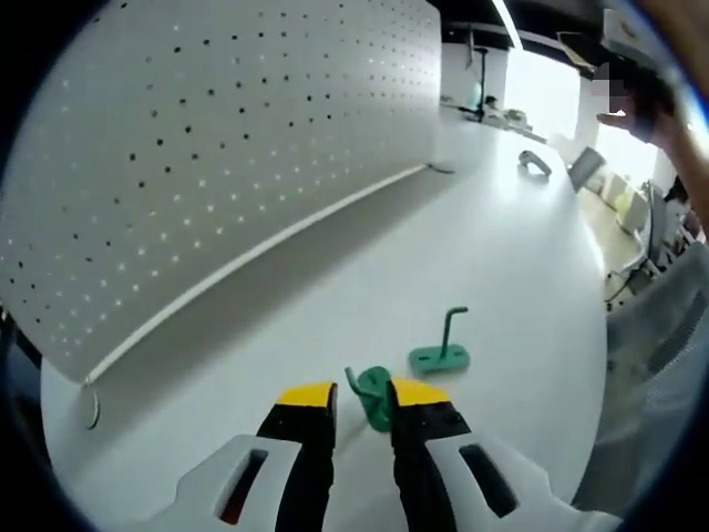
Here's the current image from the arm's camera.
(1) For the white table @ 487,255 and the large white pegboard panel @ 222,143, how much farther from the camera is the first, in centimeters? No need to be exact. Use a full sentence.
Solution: Depth-wise, the white table @ 487,255 exceeds the large white pegboard panel @ 222,143 by 8 centimetres.
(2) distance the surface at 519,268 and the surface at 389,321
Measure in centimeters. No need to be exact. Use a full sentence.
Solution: Measured point to point, the surface at 519,268 and the surface at 389,321 are 17 centimetres apart.
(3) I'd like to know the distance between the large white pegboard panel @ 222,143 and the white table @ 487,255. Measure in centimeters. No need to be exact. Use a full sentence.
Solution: The white table @ 487,255 lies at a distance from the large white pegboard panel @ 222,143 of about 29 centimetres.
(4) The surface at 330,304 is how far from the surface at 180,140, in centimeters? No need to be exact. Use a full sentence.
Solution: The Euclidean distance from the surface at 180,140 to the surface at 330,304 measures 19 centimetres.
